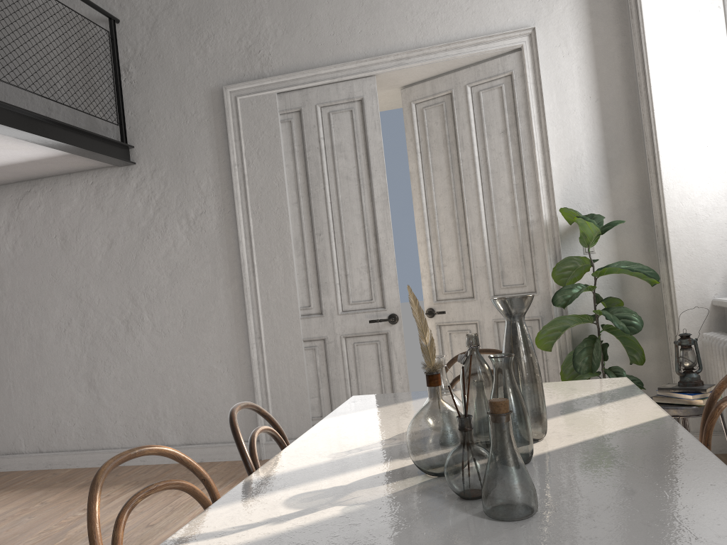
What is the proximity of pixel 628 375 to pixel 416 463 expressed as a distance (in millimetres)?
3013

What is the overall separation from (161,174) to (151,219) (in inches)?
14.9

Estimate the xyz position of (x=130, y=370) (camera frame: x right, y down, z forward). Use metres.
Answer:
(-1.91, 0.76, 5.18)

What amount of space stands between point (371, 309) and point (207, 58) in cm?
238

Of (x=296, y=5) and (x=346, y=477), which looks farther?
(x=296, y=5)

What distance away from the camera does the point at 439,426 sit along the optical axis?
1409 millimetres

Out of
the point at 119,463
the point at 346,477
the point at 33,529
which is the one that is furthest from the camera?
the point at 33,529

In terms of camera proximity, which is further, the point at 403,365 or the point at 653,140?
the point at 403,365

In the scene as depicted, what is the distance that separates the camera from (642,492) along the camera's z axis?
3.95ft

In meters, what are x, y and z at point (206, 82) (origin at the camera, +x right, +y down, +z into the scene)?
(-1.25, -1.55, 5.01)

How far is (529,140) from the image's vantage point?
4464 millimetres

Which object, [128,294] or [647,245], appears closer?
[647,245]

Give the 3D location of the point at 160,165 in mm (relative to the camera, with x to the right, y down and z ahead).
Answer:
(-1644, -911, 5106)

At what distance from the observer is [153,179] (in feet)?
16.8

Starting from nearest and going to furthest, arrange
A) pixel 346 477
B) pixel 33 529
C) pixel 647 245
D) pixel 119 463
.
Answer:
pixel 119 463, pixel 346 477, pixel 33 529, pixel 647 245

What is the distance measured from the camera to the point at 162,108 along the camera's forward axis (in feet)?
16.7

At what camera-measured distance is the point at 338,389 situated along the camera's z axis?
4796mm

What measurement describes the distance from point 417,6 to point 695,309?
9.31 ft

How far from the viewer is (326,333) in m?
4.81

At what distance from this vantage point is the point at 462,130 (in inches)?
188

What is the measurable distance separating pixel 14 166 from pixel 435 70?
10.9 feet

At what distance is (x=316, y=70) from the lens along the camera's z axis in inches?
188

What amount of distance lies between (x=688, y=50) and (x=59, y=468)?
564 centimetres
